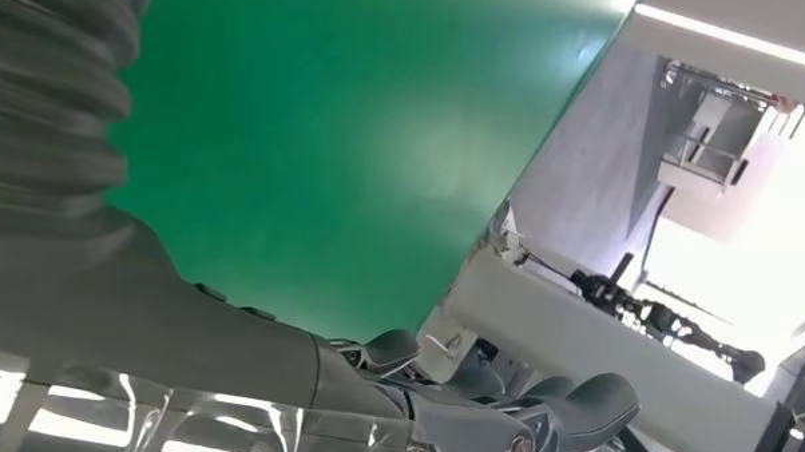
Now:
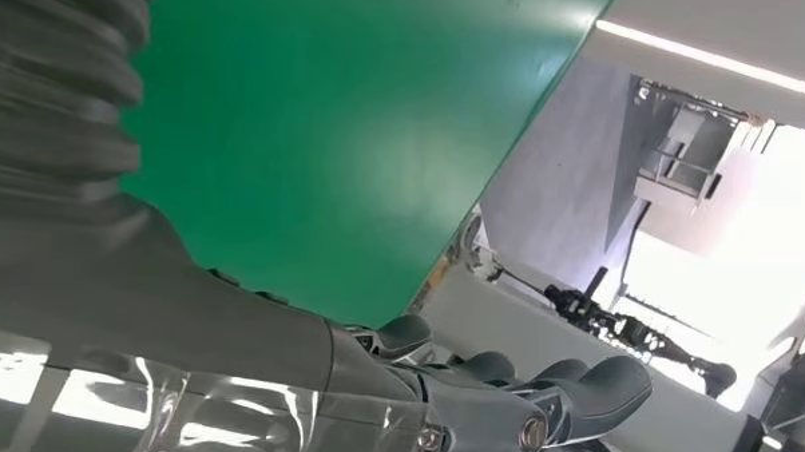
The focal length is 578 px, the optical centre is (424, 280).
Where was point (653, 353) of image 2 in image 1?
[681, 340]
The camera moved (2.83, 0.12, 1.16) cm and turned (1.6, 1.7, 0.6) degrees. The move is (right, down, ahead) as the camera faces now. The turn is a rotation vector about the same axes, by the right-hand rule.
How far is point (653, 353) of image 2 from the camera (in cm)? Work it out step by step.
Match in image 1: (681, 340)
Lens distortion: small
Corrected for the turn = (681, 340) rotated by (-1.6, -1.7, -0.6) degrees = (662, 353)
Disparity in x = 662 - 653 = 9 px, too small to triangulate
Depth ≈ 155.7 cm
